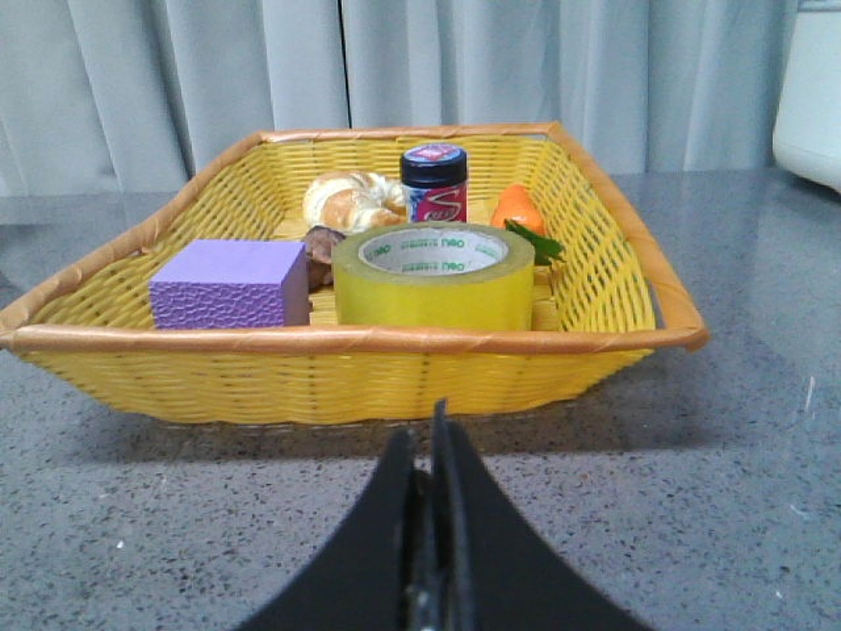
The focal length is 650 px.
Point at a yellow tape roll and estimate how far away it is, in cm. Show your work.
Pixel: (448, 281)
Edge pixels: (335, 270), (533, 278)
Apparent size = √((533 − 335)² + (278 − 270)²) = 198 px
Real size ≈ 10.1 cm
Distance = focal length × real size ÷ apparent size = 650 × 10.1 ÷ 198 = 33.2 cm
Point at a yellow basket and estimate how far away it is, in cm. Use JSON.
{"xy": [203, 375], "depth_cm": 27.6}
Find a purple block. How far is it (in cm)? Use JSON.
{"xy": [217, 283], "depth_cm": 29.8}
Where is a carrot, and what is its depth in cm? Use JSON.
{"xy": [515, 204], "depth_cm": 47.0}
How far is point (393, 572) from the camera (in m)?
0.07
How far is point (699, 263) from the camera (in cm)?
47.5
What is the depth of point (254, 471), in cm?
27.6
